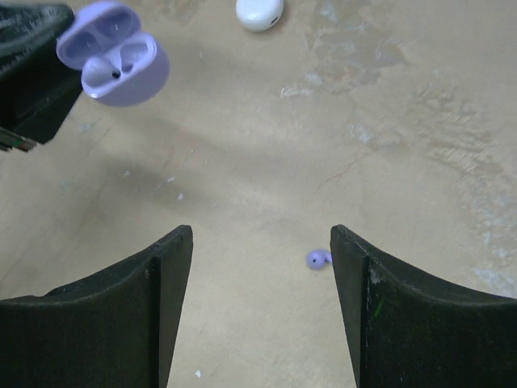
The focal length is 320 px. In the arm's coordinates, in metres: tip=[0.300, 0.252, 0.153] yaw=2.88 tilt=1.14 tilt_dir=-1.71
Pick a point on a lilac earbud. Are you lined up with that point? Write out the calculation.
Lilac earbud: at (318, 258)
Going straight down, the gripper lands at: (303, 251)
Gap right in the image ≈ 0.013 m
Gap up in the image ≈ -0.007 m
Image right, in the arm's axes = (cos(yaw), sin(yaw)) = (cos(2.88), sin(2.88)) = (-0.966, 0.259)
Image up, in the arm's axes = (-sin(yaw), cos(yaw)) = (-0.259, -0.966)
Move = gap right × image right + gap up × image up = 0.013 × (-0.966, 0.259) + (-0.007) × (-0.259, -0.966) = (-0.011, 0.010) m
New position = tip + move = (0.300, 0.252) + (-0.011, 0.010) = (0.289, 0.262) m
Distance to move = √((-0.011)² + 0.010²) = 0.015 m
Lined up (within 0.02 m)? 0.015 < 0.02, so yes
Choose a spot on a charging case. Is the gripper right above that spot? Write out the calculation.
Charging case: at (105, 31)
Going straight down, the gripper lands at: (303, 251)
Gap right in the image ≈ -0.078 m
Gap up in the image ≈ 0.105 m
Image right, in the arm's axes = (cos(yaw), sin(yaw)) = (cos(2.88), sin(2.88)) = (-0.966, 0.259)
Image up, in the arm's axes = (-sin(yaw), cos(yaw)) = (-0.259, -0.966)
Move = gap right × image right + gap up × image up = -0.078 × (-0.966, 0.259) + 0.105 × (-0.259, -0.966) = (0.048, -0.122) m
New position = tip + move = (0.300, 0.252) + (0.048, -0.122) = (0.348, 0.130) m
Distance to move = √(0.048² + (-0.122)²) = 0.131 m
Lined up (within 0.02 m)? 0.131 ≥ 0.02, so no
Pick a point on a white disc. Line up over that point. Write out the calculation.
White disc: at (257, 15)
Going straight down, the gripper lands at: (303, 251)
Gap right in the image ≈ -0.034 m
Gap up in the image ≈ 0.229 m
Image right, in the arm's axes = (cos(yaw), sin(yaw)) = (cos(2.88), sin(2.88)) = (-0.966, 0.259)
Image up, in the arm's axes = (-sin(yaw), cos(yaw)) = (-0.259, -0.966)
Move = gap right × image right + gap up × image up = -0.034 × (-0.966, 0.259) + 0.229 × (-0.259, -0.966) = (-0.026, -0.230) m
New position = tip + move = (0.300, 0.252) + (-0.026, -0.230) = (0.274, 0.022) m
Distance to move = √((-0.026)² + (-0.230)²) = 0.231 m
Lined up to begin with (within 0.02 m)? 0.231 ≥ 0.02, so no
